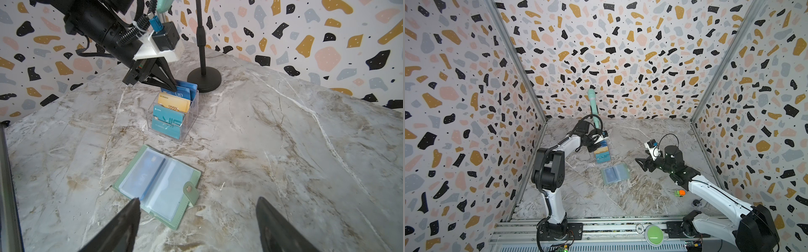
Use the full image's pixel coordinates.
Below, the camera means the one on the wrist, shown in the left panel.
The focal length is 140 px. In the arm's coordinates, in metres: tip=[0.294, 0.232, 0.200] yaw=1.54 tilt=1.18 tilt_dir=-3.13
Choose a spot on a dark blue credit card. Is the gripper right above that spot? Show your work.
Dark blue credit card: pixel (150, 168)
Going straight down, the gripper lands at: (208, 233)
Gap right in the picture ≈ -0.116 m
Gap up in the picture ≈ 0.105 m
Picture right, in the arm's axes = (cos(yaw), sin(yaw)) = (cos(1.54), sin(1.54)) = (0.031, 1.000)
Picture up, in the arm's axes = (-sin(yaw), cos(yaw)) = (-1.000, 0.031)
Move = gap right × picture right + gap up × picture up = -0.116 × (0.031, 1.000) + 0.105 × (-1.000, 0.031) = (-0.109, -0.113) m
Goal = tip + move = (0.294, 0.232) + (-0.109, -0.113) = (0.185, 0.119) m
Distance to move = √((-0.109)² + (-0.113)²) = 0.157 m
Lined up (within 0.02 m)? 0.157 ≥ 0.02, so no
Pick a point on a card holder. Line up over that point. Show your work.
Card holder: pixel (189, 193)
Going straight down, the gripper lands at: (208, 233)
Gap right in the picture ≈ -0.030 m
Gap up in the picture ≈ 0.050 m
Picture right, in the arm's axes = (cos(yaw), sin(yaw)) = (cos(1.54), sin(1.54)) = (0.031, 1.000)
Picture up, in the arm's axes = (-sin(yaw), cos(yaw)) = (-1.000, 0.031)
Move = gap right × picture right + gap up × picture up = -0.030 × (0.031, 1.000) + 0.050 × (-1.000, 0.031) = (-0.051, -0.028) m
Goal = tip + move = (0.294, 0.232) + (-0.051, -0.028) = (0.243, 0.204) m
Distance to move = √((-0.051)² + (-0.028)²) = 0.058 m
Lined up to begin with (within 0.02 m)? 0.058 ≥ 0.02, so no
